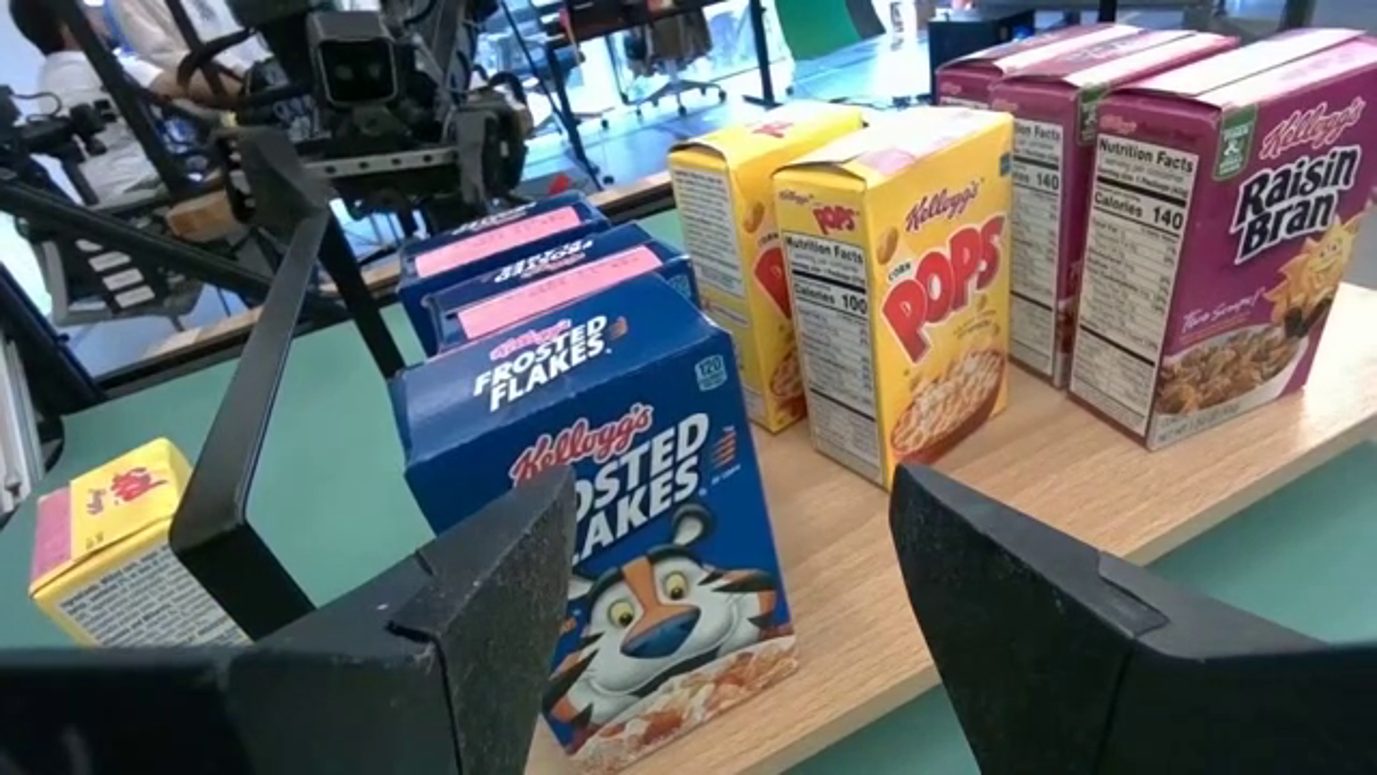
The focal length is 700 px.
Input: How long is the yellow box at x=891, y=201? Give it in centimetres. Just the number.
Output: 12
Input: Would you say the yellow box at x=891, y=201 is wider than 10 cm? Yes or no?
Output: no
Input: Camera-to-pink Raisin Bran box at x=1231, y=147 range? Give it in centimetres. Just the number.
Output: 19
